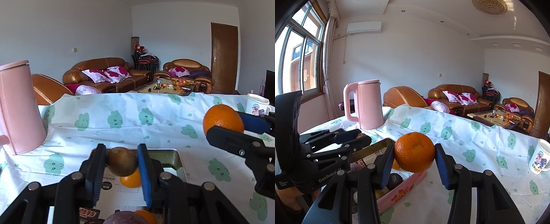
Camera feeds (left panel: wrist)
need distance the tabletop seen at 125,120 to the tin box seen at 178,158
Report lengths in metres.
0.23

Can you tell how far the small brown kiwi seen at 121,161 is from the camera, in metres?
0.11

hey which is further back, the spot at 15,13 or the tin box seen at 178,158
spot at 15,13

